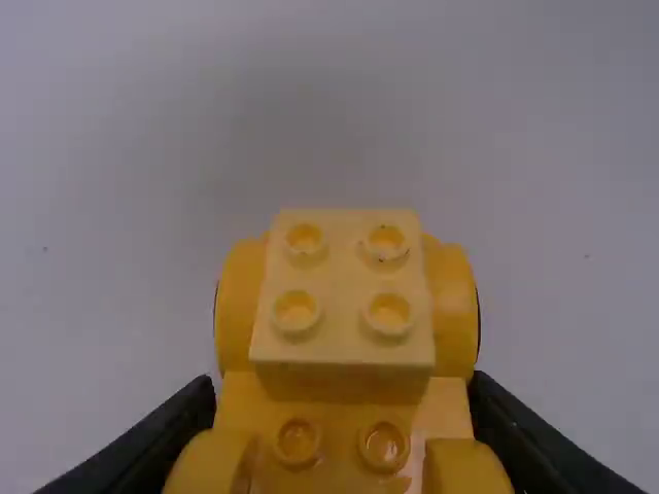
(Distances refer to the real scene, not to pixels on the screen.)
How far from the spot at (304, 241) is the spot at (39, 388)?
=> 8.3 cm.
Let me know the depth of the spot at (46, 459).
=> 9.4 cm.
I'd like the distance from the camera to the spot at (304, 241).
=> 8.2 cm.
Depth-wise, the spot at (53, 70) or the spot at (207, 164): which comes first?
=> The spot at (207, 164).
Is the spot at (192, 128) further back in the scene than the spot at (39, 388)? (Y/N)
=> Y.
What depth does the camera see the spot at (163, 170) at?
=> 15.3 cm.
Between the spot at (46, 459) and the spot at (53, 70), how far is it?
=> 18.4 cm.
